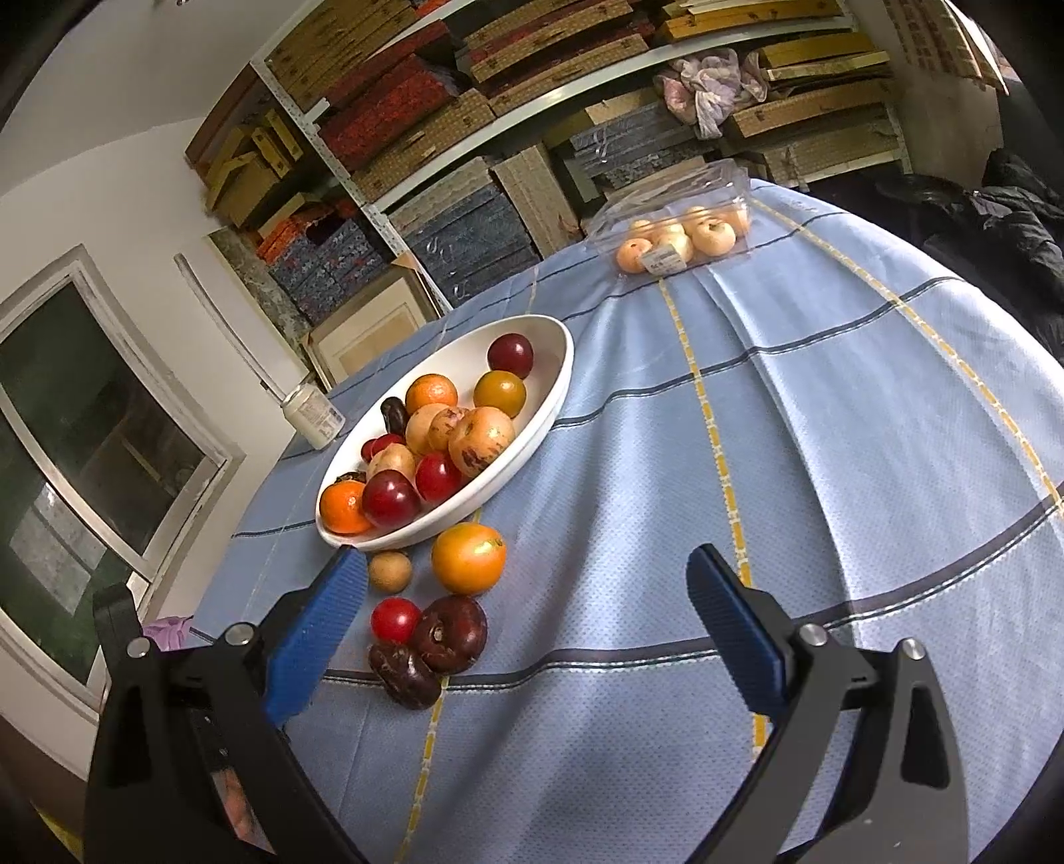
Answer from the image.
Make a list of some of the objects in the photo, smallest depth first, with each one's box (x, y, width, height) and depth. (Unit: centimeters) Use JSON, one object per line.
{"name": "small brown round fruit", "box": [368, 642, 74, 68], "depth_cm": 15.8}
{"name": "small brown round fruit", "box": [408, 595, 80, 80], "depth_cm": 17.4}
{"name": "orange fruit", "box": [431, 522, 75, 73], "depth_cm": 19.1}
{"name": "red cherry tomato", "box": [370, 597, 51, 47], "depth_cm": 19.1}
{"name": "small brown round fruit", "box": [368, 551, 44, 43], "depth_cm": 22.8}
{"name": "small brown round fruit", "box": [448, 407, 67, 71], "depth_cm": 23.9}
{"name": "red cherry tomato", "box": [414, 452, 51, 52], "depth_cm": 25.3}
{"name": "orange fruit", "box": [319, 480, 55, 54], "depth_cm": 26.6}
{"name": "small brown round fruit", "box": [427, 406, 40, 45], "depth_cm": 26.9}
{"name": "small brown round fruit", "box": [473, 370, 54, 49], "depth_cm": 28.0}
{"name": "small brown round fruit", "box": [366, 444, 49, 38], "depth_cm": 29.4}
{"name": "small brown round fruit", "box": [406, 403, 44, 53], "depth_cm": 30.0}
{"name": "small brown round fruit", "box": [691, 219, 45, 38], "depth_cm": 31.5}
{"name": "clear plastic fruit container", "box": [587, 159, 166, 117], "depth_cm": 33.2}
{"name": "orange fruit", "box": [405, 374, 53, 41], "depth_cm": 33.9}
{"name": "small brown round fruit", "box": [616, 237, 37, 37], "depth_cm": 37.9}
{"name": "white oval bowl", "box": [315, 315, 259, 237], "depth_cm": 40.5}
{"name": "white can", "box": [282, 382, 63, 68], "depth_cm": 50.1}

